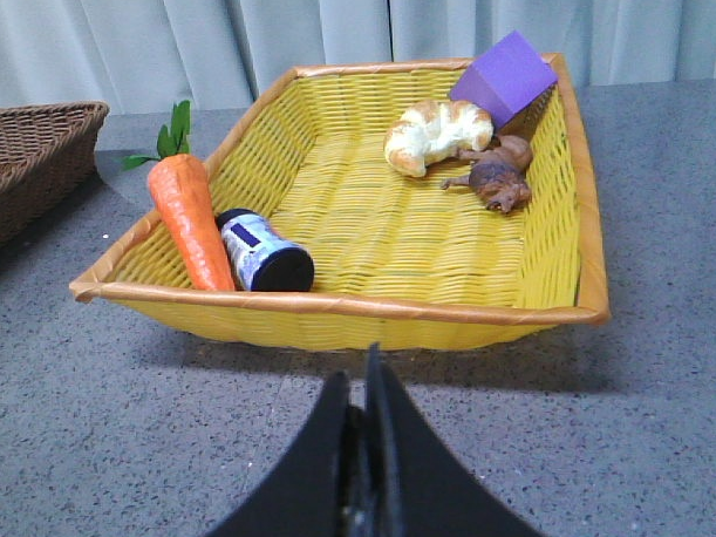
**Which one is less deep in the scene, the carrot at (x=192, y=221) or the yellow basket at (x=333, y=306)?**
The closer one is the yellow basket.

**Tell me which of the bread roll at (x=437, y=134) and the small dark jar at (x=265, y=252) is more distant from the lens.**
Looks like the bread roll.

**Find the depth of the purple block at (x=510, y=75).**
I'd say 0.502 meters.

**What depth would a depth sensor at the camera report for the spot at (x=696, y=185)?**
That's 0.481 meters.

**What's the straight distance from the carrot at (x=192, y=221) over to the bread roll at (x=437, y=134)?**
~0.240 meters

